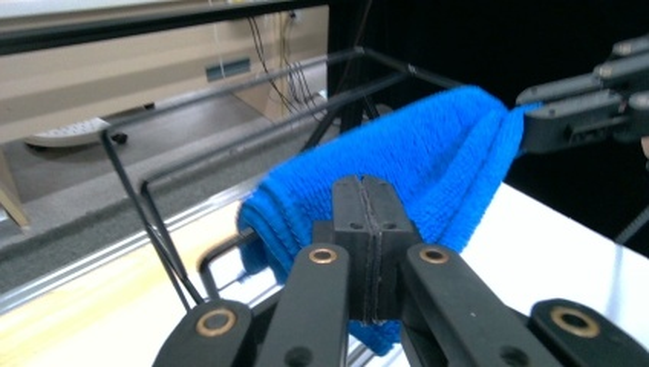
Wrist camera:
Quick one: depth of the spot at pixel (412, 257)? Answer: 6.8 centimeters
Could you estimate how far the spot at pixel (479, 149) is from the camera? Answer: 15.4 centimeters
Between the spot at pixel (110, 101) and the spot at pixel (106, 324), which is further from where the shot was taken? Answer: the spot at pixel (110, 101)
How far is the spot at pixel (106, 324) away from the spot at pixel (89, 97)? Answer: 108.1 centimeters
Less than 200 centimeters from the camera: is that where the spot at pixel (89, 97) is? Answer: yes
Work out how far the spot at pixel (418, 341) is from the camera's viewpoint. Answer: 7.0 centimeters
